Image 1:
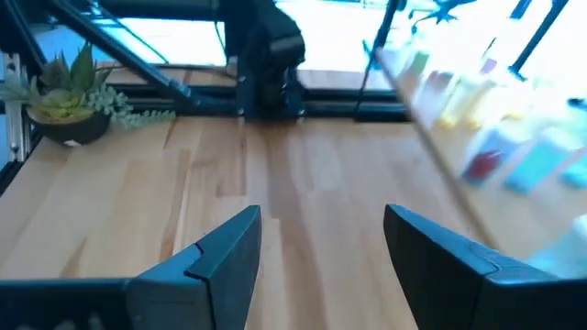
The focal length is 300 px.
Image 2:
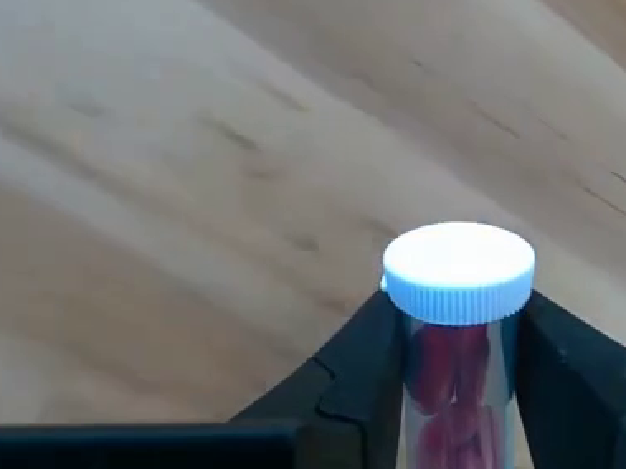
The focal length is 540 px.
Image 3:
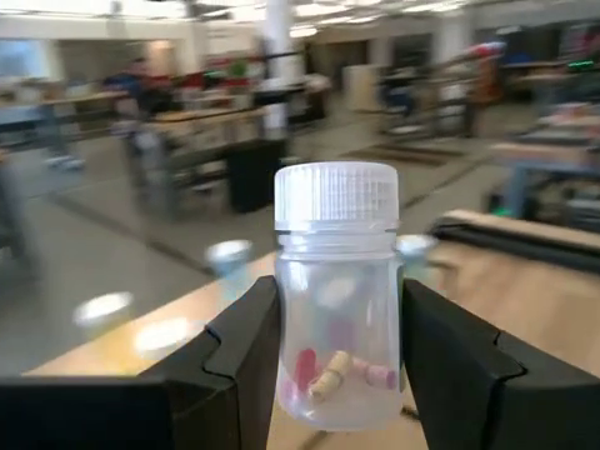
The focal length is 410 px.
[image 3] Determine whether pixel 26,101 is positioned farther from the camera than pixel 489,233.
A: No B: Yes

B

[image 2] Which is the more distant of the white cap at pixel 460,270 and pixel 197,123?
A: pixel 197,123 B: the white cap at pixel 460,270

A

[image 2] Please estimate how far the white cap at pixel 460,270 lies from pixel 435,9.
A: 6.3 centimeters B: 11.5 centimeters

A

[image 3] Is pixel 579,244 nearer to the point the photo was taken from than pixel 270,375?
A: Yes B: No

B

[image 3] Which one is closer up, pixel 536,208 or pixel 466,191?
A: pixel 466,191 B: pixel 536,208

B

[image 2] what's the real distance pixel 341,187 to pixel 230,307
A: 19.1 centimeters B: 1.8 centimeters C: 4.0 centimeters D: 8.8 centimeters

C

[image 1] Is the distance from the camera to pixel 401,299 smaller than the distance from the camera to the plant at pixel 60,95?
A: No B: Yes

B

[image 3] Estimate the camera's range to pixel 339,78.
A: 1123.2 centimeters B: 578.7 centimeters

B

